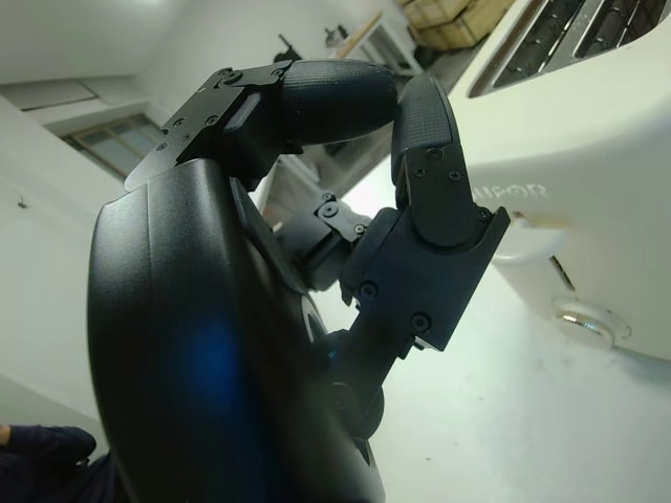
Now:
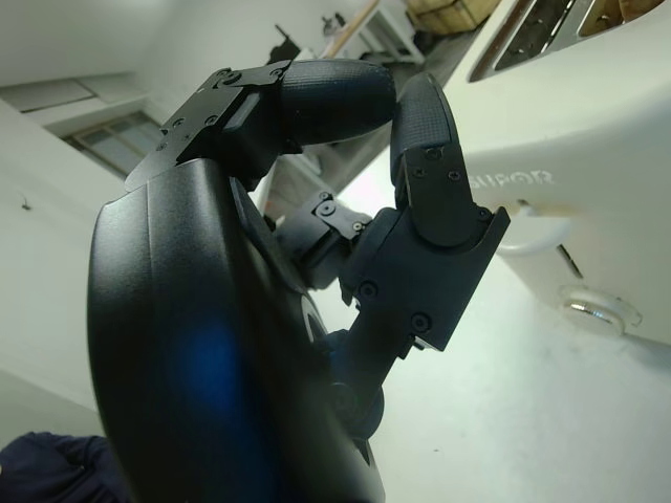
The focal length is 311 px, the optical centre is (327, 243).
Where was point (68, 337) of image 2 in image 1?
[58, 338]
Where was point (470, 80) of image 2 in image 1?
[469, 95]
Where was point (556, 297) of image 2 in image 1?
[548, 308]
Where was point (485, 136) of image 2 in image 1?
[483, 149]
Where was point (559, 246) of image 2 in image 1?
[551, 258]
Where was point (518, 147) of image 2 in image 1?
[514, 160]
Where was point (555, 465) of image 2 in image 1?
[545, 476]
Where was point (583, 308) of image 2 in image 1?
[574, 320]
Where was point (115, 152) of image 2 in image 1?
[115, 153]
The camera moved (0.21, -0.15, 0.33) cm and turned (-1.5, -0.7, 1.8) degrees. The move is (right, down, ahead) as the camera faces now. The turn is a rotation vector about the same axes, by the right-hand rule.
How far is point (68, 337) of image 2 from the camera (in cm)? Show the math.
Same point in image 1: (58, 338)
Lens distortion: small
With the camera's turn undone = (58, 338) rotated by (1.5, 0.7, -1.8) degrees = (70, 336)
Parallax in x = 70 − 68 = 2 px, too small to triangulate
Depth by eye ≈ 167.6 cm
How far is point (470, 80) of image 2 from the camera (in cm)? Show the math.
Same point in image 1: (469, 95)
Lens distortion: small
With the camera's turn undone = (469, 95) rotated by (1.5, 0.7, -1.8) degrees = (471, 79)
Parallax in x = 471 − 470 = 1 px, too small to triangulate
Depth by eye ≈ 18.0 cm
